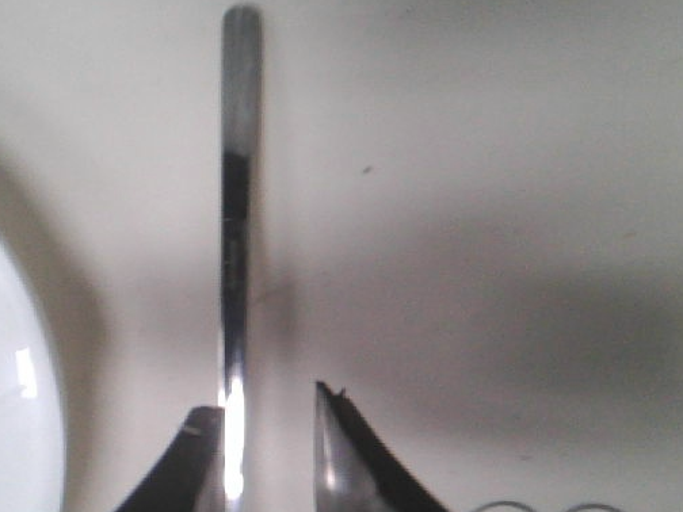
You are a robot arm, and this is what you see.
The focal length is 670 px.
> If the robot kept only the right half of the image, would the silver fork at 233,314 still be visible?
No.
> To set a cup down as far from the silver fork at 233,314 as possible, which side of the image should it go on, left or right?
Right.
